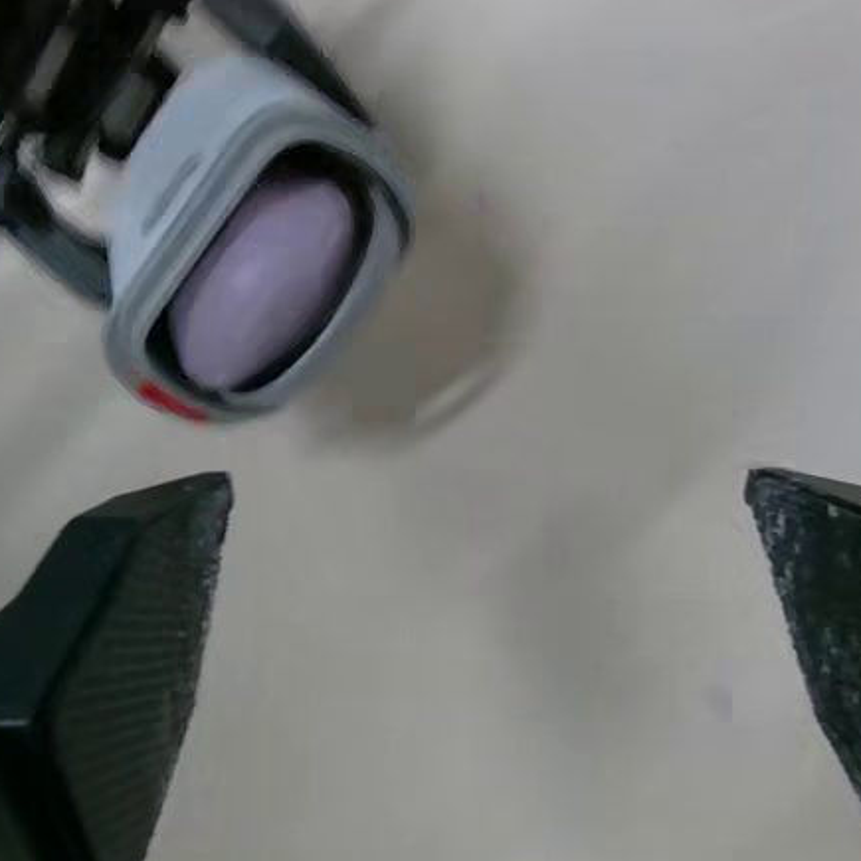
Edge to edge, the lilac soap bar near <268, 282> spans 25 mm.
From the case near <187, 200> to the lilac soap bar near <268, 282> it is 21 mm.
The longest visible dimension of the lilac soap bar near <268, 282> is 47 mm.
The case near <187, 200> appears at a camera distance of 142 mm.
